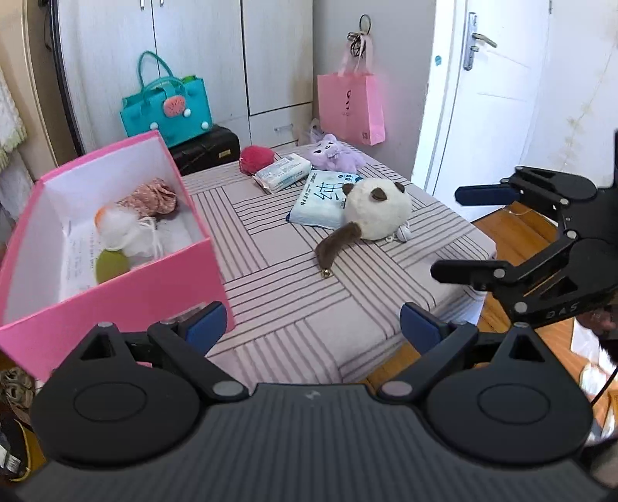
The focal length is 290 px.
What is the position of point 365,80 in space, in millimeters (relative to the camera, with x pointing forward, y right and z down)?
(869, 188, -541)

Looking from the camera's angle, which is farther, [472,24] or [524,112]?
[524,112]

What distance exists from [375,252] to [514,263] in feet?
4.21

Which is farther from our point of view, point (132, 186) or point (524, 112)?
point (524, 112)

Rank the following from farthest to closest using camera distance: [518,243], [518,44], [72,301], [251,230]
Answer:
[518,243]
[518,44]
[251,230]
[72,301]

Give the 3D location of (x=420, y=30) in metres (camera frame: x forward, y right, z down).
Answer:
(0.673, 0.338, -0.644)

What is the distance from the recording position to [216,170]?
1.574 ft

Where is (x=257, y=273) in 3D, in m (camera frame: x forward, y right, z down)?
(0.305, -0.058, 0.037)

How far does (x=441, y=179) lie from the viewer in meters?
1.05

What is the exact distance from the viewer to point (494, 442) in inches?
1.33

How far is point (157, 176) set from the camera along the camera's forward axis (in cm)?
38.4

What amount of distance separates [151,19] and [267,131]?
0.74 metres

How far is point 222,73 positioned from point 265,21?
291mm

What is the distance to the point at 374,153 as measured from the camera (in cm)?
108.7

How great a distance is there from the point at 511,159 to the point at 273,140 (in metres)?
1.27

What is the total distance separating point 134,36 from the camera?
672 millimetres

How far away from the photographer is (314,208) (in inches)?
14.67

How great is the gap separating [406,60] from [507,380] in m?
0.98

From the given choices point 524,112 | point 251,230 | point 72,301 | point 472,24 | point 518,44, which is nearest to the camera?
point 72,301

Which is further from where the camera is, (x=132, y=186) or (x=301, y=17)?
(x=301, y=17)

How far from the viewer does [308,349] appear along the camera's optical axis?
0.24 m

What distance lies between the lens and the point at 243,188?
433 millimetres

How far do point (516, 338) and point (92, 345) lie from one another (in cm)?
13.8
